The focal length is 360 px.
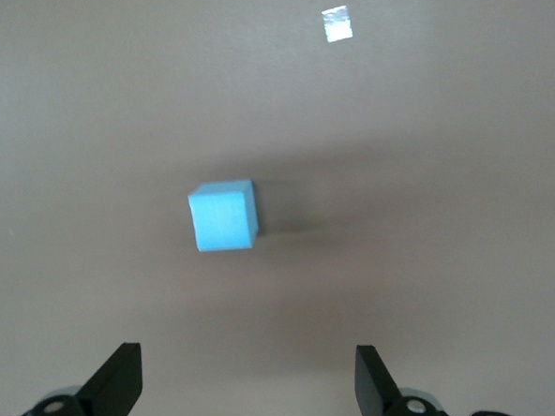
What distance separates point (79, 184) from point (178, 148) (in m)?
0.136

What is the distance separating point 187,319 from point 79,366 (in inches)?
7.67

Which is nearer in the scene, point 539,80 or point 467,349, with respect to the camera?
point 539,80

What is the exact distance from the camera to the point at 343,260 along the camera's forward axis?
0.451 meters

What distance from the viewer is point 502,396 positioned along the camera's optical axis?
0.496 meters

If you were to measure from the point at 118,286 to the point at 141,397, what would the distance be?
0.191m

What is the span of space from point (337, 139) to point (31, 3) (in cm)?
35.5

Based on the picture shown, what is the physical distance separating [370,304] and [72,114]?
1.406 ft

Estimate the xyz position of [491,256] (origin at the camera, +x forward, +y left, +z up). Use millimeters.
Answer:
(438, -259, -58)

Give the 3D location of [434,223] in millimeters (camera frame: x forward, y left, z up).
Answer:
(429, -185, -18)

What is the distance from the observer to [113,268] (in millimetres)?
474

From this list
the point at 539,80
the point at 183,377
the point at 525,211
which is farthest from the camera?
the point at 183,377

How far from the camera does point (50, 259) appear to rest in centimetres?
47.5

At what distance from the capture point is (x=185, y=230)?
45.2cm

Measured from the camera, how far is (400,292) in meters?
0.460

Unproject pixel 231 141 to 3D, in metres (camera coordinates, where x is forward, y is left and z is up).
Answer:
(0.415, 0.053, 0.076)

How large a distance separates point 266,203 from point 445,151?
0.688 ft

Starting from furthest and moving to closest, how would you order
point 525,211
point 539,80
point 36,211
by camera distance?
point 36,211, point 525,211, point 539,80

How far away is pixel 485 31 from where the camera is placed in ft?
1.199

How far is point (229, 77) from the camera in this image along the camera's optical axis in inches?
15.48

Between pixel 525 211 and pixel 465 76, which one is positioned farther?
pixel 525 211

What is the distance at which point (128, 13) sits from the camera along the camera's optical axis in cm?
37.9

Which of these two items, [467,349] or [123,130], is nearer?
[123,130]
